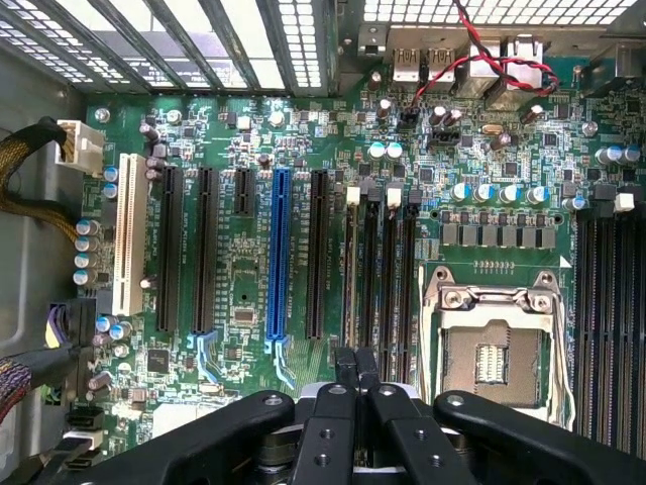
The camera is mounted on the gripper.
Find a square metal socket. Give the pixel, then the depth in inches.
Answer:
(494, 349), 8.3in
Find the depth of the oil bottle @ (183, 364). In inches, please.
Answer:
Not in view
